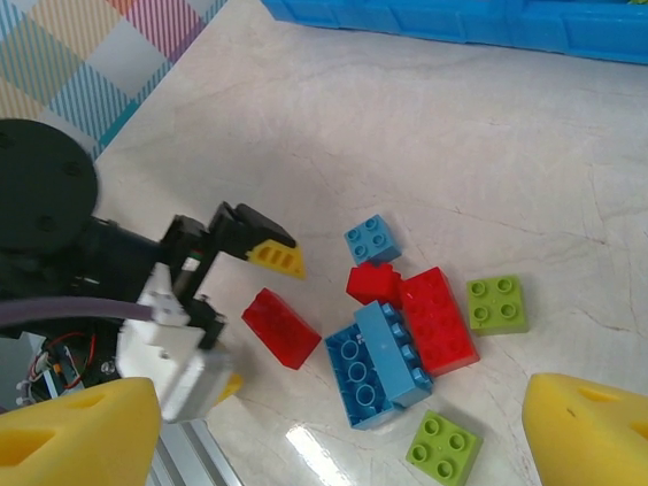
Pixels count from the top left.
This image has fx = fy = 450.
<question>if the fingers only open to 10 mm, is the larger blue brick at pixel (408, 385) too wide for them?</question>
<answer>Yes</answer>
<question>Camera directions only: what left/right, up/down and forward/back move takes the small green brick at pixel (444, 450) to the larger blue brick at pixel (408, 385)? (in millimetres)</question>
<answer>left: 18; up: 33; forward: 14</answer>
